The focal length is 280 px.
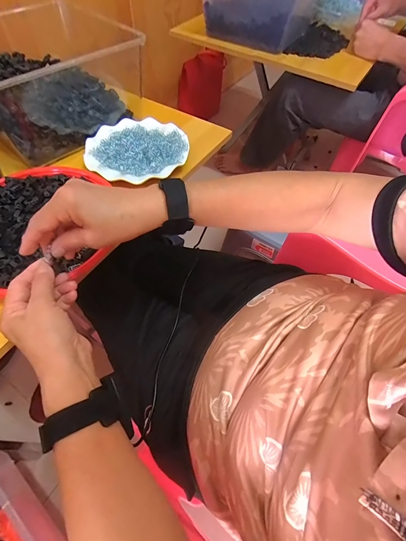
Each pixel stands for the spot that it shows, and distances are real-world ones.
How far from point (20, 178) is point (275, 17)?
742 millimetres

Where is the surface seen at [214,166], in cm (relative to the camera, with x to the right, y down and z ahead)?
(5.2, -48.0, 130.8)

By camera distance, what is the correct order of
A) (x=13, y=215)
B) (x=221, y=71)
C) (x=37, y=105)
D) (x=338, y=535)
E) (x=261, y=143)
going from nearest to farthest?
(x=338, y=535)
(x=13, y=215)
(x=37, y=105)
(x=261, y=143)
(x=221, y=71)

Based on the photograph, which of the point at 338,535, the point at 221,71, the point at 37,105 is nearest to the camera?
the point at 338,535

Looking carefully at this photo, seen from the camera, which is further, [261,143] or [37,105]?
[261,143]

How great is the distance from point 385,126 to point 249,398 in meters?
0.921

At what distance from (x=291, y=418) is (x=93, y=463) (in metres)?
0.166

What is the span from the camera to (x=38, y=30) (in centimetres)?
76.9

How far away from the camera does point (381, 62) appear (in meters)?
0.790

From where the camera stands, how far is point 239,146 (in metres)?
1.306

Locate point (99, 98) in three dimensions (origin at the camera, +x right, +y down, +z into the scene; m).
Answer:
(-0.210, -0.350, 0.574)

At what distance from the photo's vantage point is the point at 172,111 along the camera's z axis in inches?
25.19

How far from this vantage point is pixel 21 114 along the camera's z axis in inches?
19.89

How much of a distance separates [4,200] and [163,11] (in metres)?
1.126

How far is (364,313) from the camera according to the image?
0.904 ft

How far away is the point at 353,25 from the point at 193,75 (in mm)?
685

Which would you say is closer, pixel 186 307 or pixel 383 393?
pixel 383 393

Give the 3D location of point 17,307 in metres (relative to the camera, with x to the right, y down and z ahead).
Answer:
(-0.187, 0.037, 0.284)

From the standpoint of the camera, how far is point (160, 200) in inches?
11.30

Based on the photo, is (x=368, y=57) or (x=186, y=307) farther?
(x=368, y=57)

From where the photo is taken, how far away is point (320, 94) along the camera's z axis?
0.814 metres

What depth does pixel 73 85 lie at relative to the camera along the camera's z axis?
1.910ft

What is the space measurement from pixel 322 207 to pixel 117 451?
1.026ft
